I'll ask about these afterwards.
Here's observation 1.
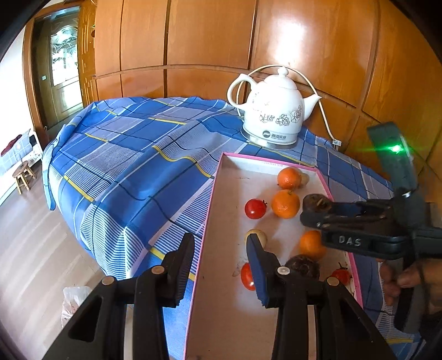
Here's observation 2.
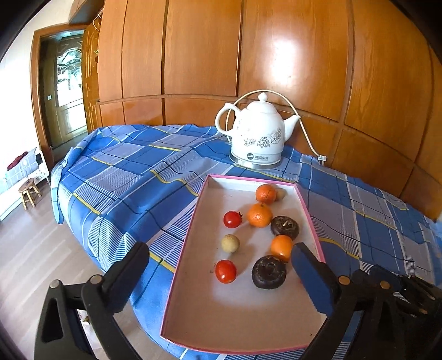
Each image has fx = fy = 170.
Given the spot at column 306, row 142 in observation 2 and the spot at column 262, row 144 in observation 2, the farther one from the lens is the spot at column 306, row 142 in observation 2.
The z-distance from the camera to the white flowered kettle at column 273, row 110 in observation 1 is 0.32 metres.
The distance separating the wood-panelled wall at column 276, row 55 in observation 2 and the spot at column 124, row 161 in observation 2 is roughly 0.60 metres.
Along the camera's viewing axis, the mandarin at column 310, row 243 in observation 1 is 0.17 metres out.
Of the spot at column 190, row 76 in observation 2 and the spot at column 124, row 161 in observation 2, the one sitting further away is the spot at column 190, row 76 in observation 2.
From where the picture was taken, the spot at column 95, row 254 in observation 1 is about 0.20 metres away.
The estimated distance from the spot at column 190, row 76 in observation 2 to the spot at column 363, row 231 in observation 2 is 0.79 metres.
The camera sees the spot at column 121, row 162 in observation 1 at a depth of 0.30 metres.
